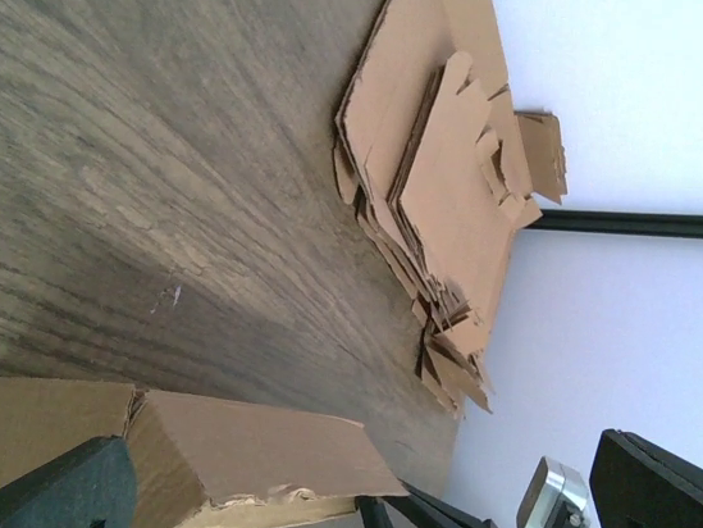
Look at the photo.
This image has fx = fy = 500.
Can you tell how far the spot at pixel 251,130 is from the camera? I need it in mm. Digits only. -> 331
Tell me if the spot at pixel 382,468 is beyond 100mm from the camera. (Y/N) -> Y
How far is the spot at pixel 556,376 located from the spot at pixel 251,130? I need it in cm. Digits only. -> 68.2
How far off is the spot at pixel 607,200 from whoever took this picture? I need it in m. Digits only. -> 0.846
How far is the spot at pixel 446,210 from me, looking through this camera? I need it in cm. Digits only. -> 59.0
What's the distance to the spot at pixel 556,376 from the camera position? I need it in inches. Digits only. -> 31.9
